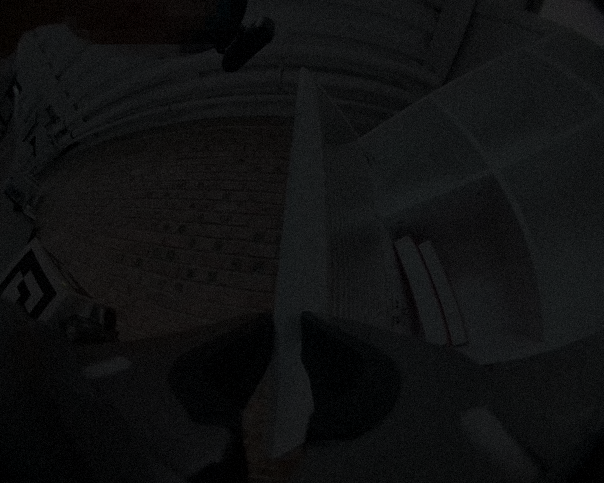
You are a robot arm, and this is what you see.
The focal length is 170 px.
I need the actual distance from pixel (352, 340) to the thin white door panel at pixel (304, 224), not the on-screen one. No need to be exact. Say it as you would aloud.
ninety millimetres
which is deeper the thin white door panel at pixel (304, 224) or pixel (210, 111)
pixel (210, 111)
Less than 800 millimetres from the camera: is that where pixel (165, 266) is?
yes
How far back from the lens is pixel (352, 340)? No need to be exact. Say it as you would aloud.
sixty-nine millimetres
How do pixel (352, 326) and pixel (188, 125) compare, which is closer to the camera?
pixel (352, 326)
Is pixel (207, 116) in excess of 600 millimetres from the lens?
yes
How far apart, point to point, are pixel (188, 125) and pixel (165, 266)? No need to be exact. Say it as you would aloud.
one thousand ninety millimetres
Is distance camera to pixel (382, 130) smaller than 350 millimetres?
no
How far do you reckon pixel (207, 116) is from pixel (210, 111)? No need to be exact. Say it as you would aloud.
fifty millimetres
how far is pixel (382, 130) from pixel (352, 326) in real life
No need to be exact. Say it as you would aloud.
five hundred ninety millimetres
